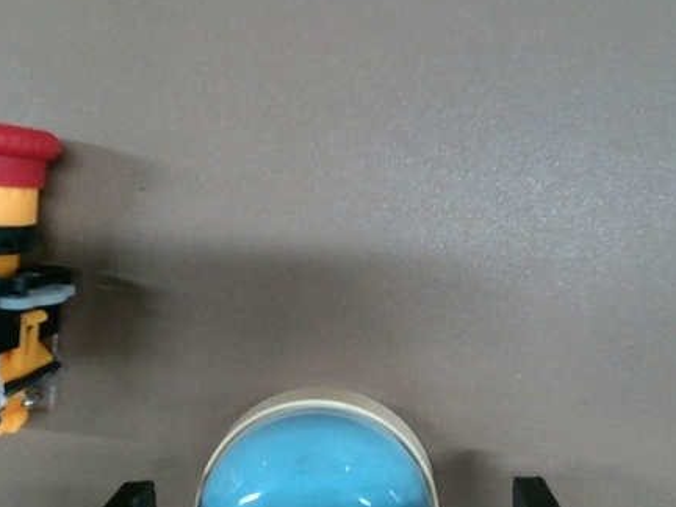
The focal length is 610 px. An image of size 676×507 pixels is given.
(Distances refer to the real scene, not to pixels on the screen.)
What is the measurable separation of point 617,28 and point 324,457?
0.438 ft

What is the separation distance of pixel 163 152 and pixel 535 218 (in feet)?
0.335

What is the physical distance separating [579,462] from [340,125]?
0.371 feet

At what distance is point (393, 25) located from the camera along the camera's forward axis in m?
0.162

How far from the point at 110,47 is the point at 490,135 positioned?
0.105 metres

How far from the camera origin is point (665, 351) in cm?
15.9

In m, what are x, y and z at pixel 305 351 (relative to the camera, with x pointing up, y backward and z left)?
(-0.027, -0.166, 0.009)

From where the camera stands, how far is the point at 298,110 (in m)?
0.165

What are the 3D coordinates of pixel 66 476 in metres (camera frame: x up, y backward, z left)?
(-0.062, -0.170, 0.075)

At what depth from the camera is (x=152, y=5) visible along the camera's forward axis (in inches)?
6.55

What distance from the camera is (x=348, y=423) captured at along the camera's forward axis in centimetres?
14.4

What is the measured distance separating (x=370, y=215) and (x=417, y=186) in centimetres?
1.5

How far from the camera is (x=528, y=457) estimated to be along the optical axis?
162 mm

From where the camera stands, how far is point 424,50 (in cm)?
16.2

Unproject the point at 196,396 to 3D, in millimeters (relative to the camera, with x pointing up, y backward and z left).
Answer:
(-39, -168, 39)

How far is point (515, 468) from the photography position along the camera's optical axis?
16.3cm

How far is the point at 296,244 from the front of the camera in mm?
165

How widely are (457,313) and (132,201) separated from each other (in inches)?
3.68
